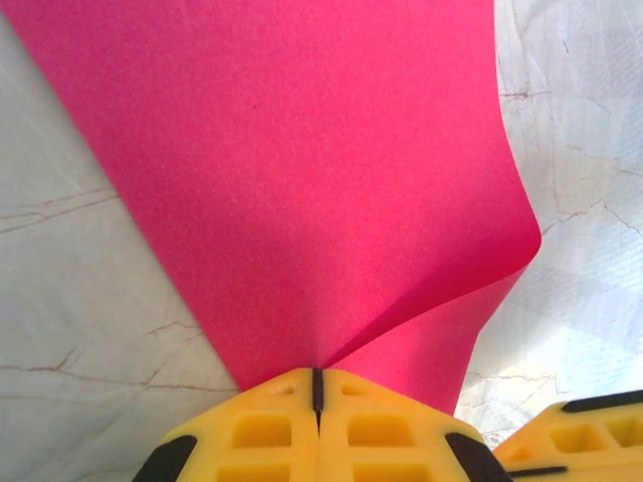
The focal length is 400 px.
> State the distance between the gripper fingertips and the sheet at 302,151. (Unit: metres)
Around 0.055 m, I'd say.
